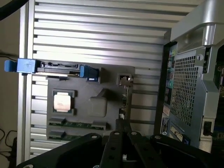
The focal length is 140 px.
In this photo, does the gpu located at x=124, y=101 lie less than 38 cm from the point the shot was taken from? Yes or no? Yes.
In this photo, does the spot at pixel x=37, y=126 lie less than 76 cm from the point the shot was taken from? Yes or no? Yes.
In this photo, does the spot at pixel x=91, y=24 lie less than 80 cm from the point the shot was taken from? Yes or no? Yes.
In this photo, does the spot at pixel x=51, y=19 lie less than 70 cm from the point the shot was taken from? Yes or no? Yes.
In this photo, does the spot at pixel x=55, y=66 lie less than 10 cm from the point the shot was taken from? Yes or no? No.
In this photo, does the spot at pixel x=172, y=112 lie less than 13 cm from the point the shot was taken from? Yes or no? No.
